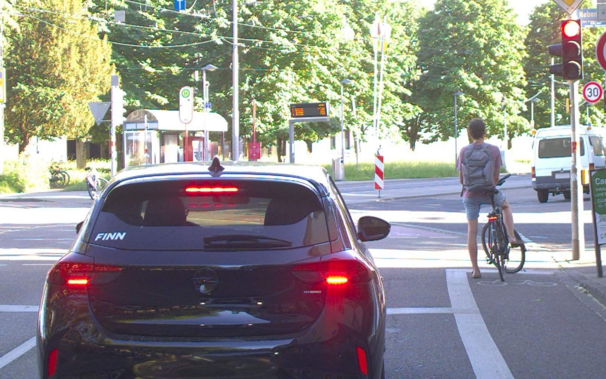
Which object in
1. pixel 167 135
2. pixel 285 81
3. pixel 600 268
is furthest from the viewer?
pixel 285 81

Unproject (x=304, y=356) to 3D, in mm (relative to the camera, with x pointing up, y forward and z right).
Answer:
(-754, 6932, 5)

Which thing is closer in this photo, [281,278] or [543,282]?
[281,278]

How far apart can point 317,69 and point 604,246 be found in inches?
2210

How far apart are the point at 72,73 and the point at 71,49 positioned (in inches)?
63.6

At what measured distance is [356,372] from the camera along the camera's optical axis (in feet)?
23.1

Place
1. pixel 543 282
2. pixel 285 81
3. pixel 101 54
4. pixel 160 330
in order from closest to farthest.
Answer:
1. pixel 160 330
2. pixel 543 282
3. pixel 101 54
4. pixel 285 81

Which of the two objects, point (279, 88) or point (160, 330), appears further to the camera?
point (279, 88)

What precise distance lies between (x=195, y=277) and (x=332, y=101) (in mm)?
70335

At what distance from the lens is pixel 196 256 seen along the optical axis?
7.01 metres

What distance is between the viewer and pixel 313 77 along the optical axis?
79.6 metres

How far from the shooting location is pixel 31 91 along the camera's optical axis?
63.1 metres

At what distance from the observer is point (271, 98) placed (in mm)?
76152

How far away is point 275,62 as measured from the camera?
246ft

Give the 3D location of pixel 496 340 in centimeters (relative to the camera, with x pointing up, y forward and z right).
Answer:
(-120, 1222, 156)

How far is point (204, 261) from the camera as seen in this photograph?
6999 mm

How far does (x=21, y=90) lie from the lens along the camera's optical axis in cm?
5480

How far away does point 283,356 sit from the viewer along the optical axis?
22.1ft

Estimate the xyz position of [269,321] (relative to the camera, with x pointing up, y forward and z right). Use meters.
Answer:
(-0.60, 6.94, -0.15)

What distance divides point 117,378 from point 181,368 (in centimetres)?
29

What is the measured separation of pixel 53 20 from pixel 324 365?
58309 millimetres

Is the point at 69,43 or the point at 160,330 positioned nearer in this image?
the point at 160,330

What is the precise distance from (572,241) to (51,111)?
1652 inches
